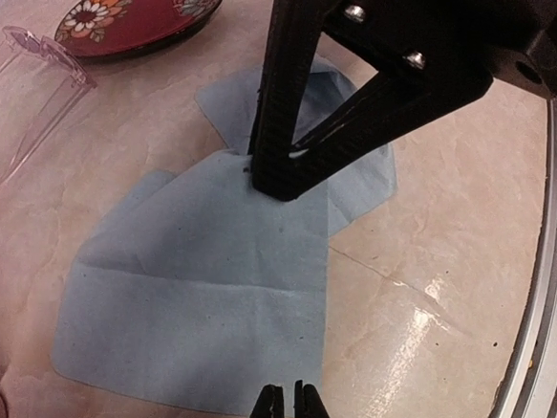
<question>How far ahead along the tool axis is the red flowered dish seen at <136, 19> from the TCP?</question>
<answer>9.3 inches in the pointing direction.</answer>
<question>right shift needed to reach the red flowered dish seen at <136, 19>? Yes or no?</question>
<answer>no</answer>
